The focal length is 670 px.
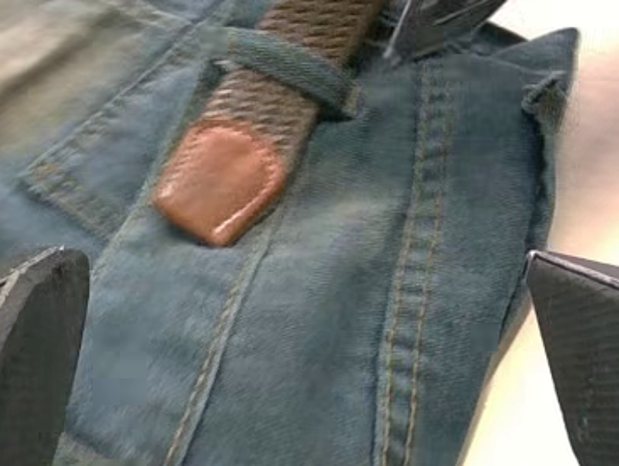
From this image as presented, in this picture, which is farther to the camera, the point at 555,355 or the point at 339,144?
the point at 339,144

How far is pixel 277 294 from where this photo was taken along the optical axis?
0.702ft

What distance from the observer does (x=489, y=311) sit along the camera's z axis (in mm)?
213

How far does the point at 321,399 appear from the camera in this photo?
196 mm

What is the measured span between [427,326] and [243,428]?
65mm

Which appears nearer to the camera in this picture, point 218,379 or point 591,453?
point 591,453

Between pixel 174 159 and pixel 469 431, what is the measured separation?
0.137 m

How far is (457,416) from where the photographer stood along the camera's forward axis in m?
0.195

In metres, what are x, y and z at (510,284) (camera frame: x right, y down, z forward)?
(0.064, 0.017, 0.219)

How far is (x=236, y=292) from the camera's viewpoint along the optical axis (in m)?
0.215

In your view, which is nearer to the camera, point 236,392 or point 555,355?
point 555,355

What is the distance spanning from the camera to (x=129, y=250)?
0.742 feet

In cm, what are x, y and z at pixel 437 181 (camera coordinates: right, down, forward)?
(4.5, -1.8, 24.1)

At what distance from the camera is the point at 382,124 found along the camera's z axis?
0.255 metres

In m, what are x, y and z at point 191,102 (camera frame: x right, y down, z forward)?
(-0.046, -0.051, 0.259)

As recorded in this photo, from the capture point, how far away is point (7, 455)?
0.064 m

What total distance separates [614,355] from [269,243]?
15.2 centimetres

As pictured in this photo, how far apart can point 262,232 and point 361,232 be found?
34 millimetres

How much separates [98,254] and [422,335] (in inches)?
4.42

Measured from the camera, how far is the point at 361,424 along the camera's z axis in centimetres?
19.2

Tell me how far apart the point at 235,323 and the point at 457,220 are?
84mm
